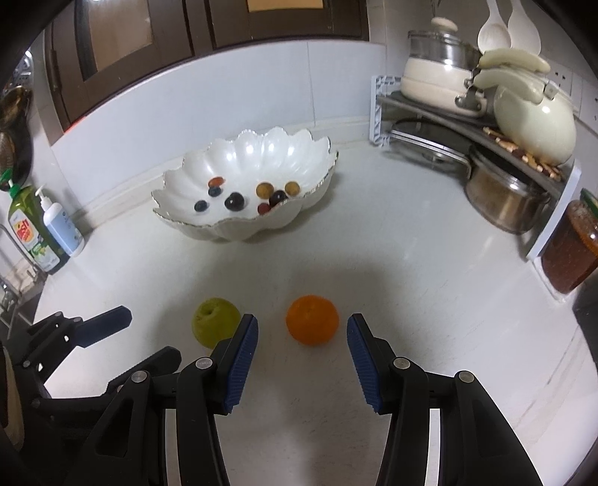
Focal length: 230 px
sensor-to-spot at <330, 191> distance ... 354 mm.
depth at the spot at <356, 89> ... 400 mm.
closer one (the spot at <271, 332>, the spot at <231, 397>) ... The spot at <231, 397>.
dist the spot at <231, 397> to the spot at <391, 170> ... 426 mm.
